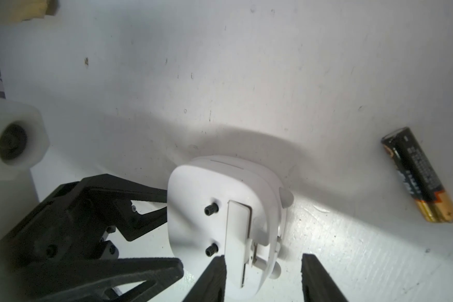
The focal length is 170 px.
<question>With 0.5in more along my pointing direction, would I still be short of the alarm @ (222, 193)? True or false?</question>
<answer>true</answer>
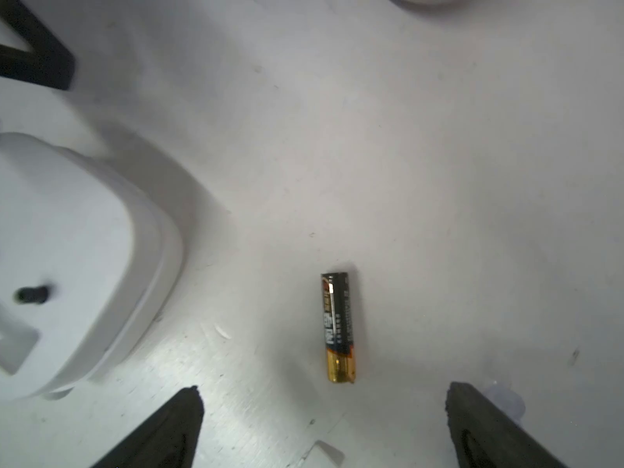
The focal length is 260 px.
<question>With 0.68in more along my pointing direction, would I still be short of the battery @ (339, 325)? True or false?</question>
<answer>true</answer>
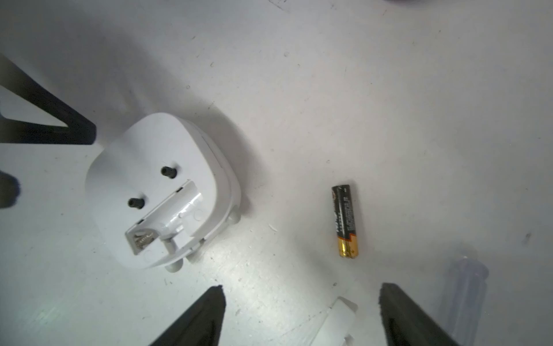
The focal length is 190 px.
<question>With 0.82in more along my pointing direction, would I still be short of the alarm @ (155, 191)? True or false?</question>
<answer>true</answer>
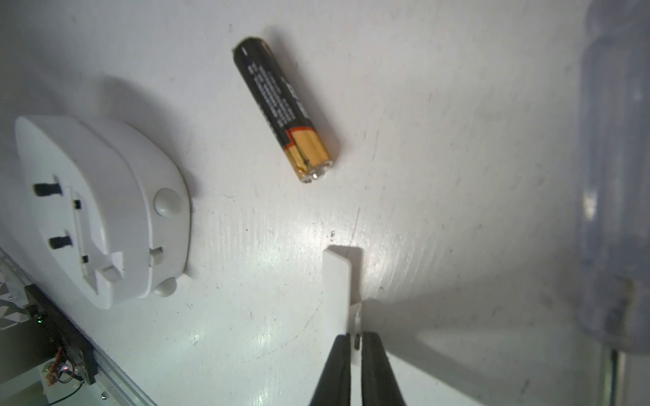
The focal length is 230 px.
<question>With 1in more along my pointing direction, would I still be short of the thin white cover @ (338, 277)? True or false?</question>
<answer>false</answer>
